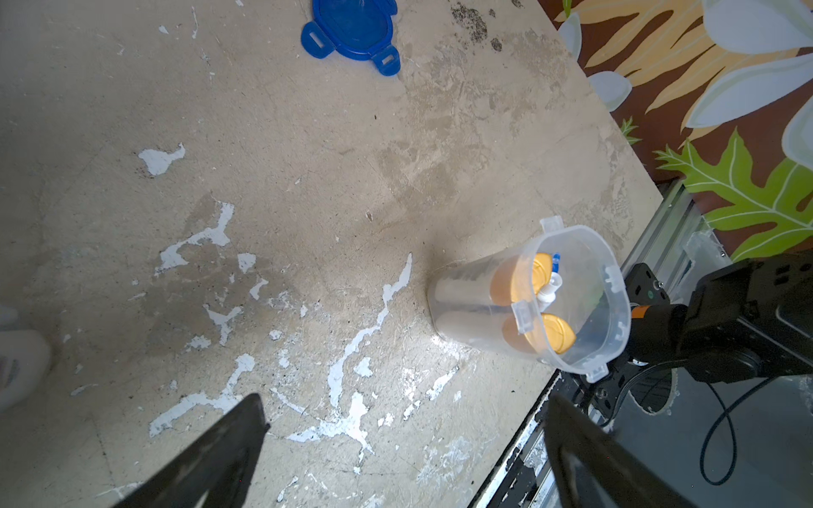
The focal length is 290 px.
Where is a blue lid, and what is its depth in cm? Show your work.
Location: (351, 25)
Edges: (300, 37), (391, 37)
Span in pixels = 391 − 300 = 91 px
Actual span ≈ 9.6 cm
Depth = focal length × actual span / span in pixels = 290 × 9.6 / 91 = 30.6 cm
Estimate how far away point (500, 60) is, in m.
0.38
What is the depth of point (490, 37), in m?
0.39
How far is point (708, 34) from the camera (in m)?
0.38
